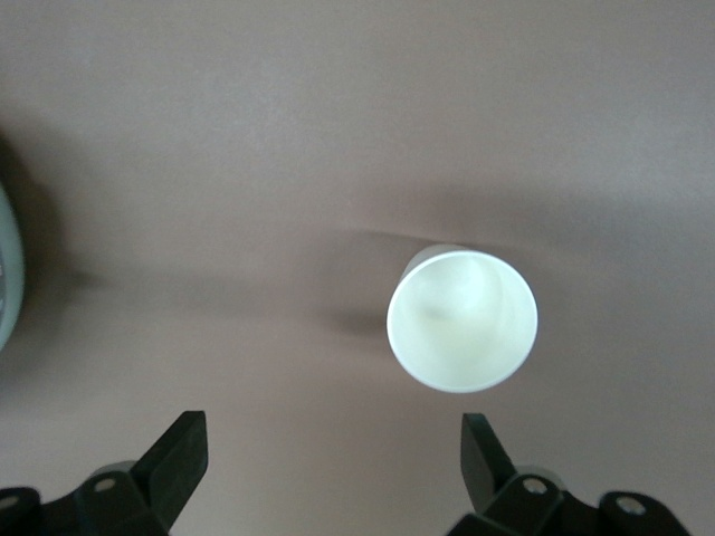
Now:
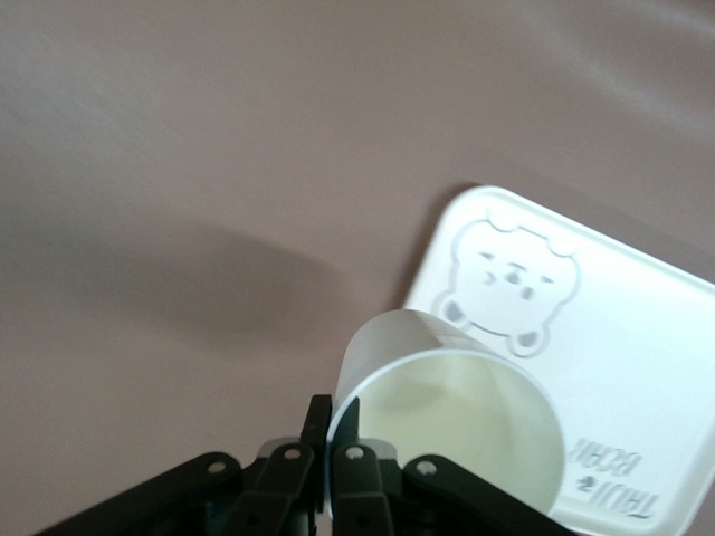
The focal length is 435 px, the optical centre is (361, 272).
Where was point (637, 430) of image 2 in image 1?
out of view
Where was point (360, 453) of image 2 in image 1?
on the gripper
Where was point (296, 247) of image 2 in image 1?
out of view
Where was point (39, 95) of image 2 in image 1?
[575, 56]
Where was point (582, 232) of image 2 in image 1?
out of view
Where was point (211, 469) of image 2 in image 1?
on the gripper
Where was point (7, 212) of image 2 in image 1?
[548, 170]
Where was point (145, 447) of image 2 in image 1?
[662, 365]
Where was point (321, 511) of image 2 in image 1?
on the gripper
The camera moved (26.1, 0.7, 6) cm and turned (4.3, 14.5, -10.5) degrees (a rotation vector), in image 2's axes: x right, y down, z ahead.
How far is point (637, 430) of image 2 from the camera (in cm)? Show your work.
Match in image 1: out of view, so can't triangulate
Depth ~ 34.6 cm
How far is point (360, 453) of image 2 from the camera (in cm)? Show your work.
Match in image 1: it moves with the camera, so can't triangulate
Depth ~ 11.8 cm
